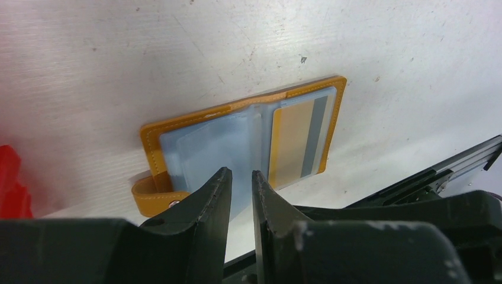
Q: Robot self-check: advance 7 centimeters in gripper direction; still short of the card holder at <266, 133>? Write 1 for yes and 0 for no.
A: 0
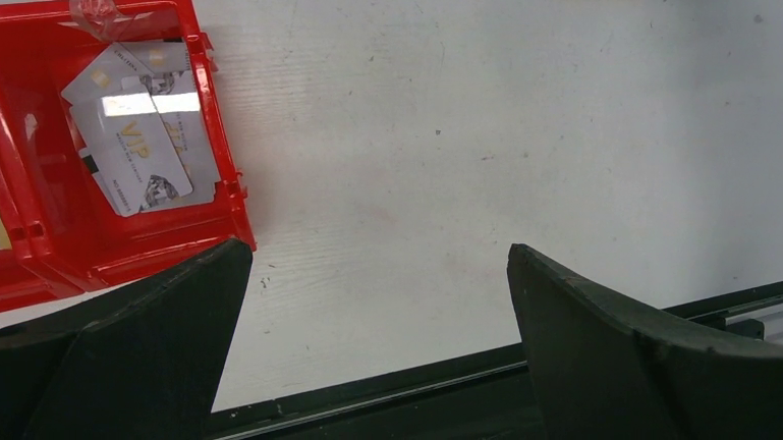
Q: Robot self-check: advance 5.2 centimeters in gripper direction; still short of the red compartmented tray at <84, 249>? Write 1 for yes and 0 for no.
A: 1
